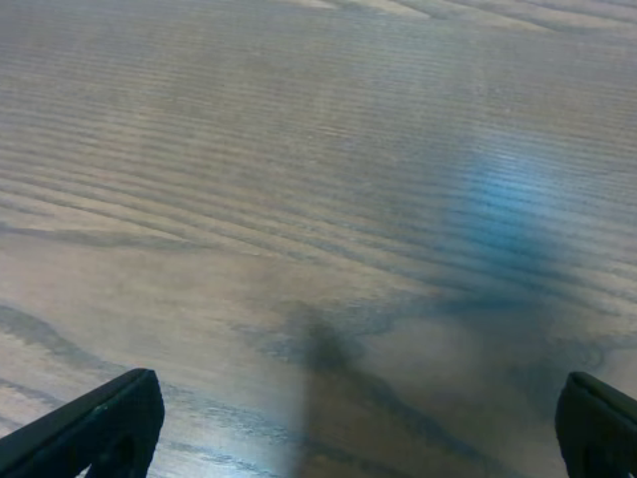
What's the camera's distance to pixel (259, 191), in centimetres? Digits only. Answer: 22.5
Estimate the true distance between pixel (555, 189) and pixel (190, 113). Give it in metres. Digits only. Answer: 0.203
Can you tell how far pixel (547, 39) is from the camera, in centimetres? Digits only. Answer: 24.9
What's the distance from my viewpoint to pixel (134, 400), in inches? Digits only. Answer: 3.5
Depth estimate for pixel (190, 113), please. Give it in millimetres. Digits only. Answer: 255
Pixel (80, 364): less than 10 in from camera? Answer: Yes.
